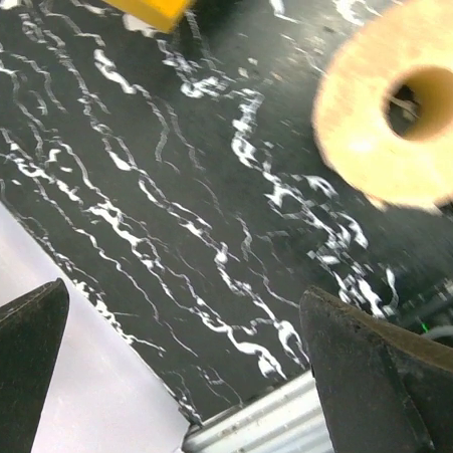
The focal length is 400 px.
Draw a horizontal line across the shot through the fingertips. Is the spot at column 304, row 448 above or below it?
In the shot, the spot at column 304, row 448 is below the fingertips.
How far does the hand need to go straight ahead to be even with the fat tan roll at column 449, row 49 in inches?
About 5.1 inches, forward only.
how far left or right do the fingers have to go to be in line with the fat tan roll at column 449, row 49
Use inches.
Estimate: 5.5 inches right.
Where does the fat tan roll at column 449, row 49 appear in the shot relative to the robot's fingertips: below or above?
In the shot, the fat tan roll at column 449, row 49 is above the robot's fingertips.
